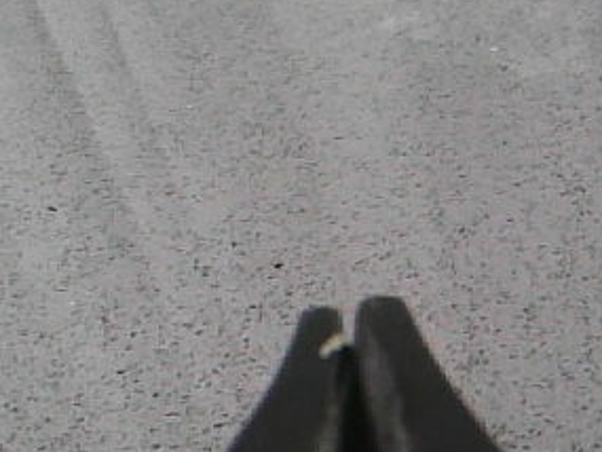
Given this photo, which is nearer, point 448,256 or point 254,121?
point 448,256

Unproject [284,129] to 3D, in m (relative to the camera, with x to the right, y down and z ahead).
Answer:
(-0.008, -0.046, 0.504)

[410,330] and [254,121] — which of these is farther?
[254,121]

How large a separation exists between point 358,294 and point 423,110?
0.441 feet

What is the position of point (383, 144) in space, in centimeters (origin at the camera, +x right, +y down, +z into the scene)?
(3.8, -3.7, 47.7)

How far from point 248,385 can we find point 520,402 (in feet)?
0.30

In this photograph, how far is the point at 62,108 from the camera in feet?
1.85

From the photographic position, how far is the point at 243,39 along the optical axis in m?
0.60

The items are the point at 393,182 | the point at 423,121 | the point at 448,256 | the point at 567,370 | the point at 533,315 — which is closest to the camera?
the point at 567,370

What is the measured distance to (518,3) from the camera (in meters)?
0.57

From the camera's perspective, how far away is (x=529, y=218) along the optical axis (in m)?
0.41

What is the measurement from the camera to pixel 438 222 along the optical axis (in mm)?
421

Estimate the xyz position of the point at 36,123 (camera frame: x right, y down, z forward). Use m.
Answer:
(-0.140, -0.055, 0.556)

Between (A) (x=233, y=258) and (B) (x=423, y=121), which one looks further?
(B) (x=423, y=121)

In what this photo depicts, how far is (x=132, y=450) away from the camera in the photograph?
35.3cm

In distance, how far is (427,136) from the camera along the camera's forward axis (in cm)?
47.7

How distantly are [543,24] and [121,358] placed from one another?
295 mm

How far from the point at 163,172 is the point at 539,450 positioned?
0.24 metres

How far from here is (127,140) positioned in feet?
1.72

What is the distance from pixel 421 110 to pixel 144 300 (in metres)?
0.17

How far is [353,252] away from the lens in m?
0.41

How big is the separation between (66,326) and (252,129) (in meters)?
0.14

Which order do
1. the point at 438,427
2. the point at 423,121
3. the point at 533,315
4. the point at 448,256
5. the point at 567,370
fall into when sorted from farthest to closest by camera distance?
the point at 423,121 → the point at 448,256 → the point at 533,315 → the point at 567,370 → the point at 438,427
